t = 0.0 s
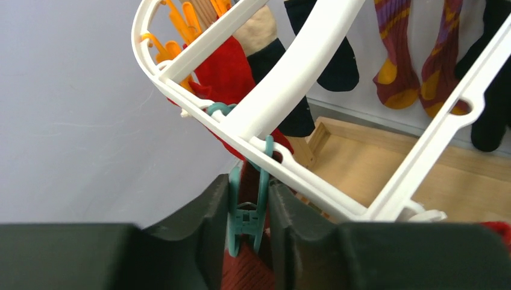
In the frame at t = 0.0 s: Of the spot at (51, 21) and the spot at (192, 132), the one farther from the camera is the spot at (192, 132).
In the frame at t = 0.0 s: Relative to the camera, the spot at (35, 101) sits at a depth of 46 cm.
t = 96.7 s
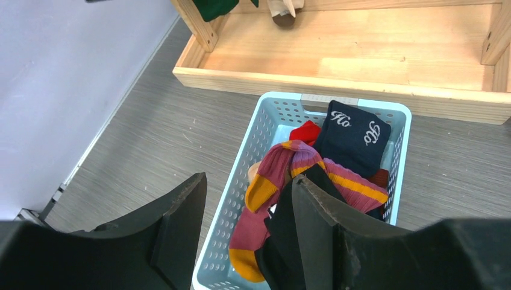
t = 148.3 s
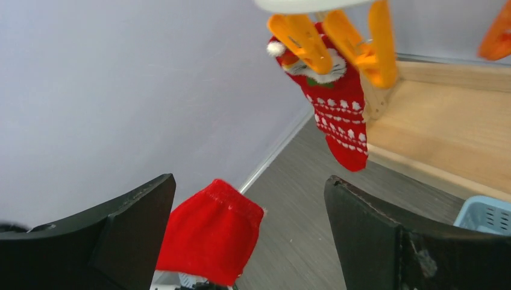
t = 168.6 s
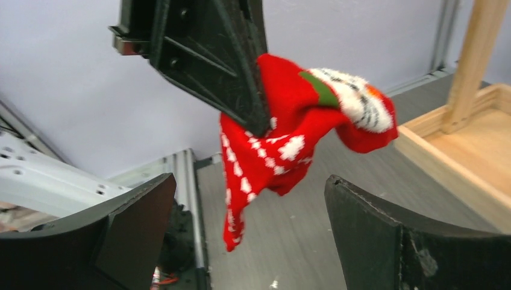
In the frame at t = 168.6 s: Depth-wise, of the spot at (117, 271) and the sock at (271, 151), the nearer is the spot at (117, 271).
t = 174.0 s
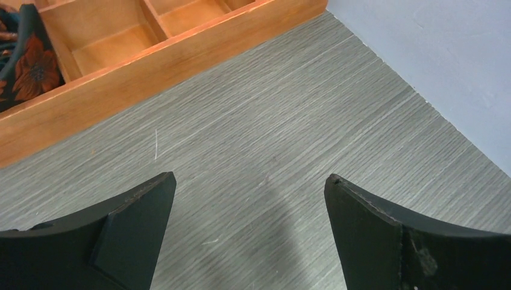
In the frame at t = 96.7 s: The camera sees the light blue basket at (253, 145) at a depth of 41 cm.
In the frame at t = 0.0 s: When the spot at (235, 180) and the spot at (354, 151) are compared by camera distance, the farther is the spot at (354, 151).
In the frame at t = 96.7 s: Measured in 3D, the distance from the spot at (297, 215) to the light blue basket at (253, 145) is 28 cm.
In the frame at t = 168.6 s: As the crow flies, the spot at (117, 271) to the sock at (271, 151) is 9 cm.
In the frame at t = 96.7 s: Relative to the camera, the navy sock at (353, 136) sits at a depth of 33 cm.
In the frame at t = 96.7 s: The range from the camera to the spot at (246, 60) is 57 cm.
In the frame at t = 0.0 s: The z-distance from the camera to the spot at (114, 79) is 53 cm.
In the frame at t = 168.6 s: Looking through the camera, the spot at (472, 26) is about 38 cm away.
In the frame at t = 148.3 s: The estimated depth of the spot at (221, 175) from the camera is 80 cm.
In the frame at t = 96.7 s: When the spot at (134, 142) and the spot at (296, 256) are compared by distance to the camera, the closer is the spot at (296, 256).
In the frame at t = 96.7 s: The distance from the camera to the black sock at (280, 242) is 32 cm.
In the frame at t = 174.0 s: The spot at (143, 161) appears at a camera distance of 22 cm.
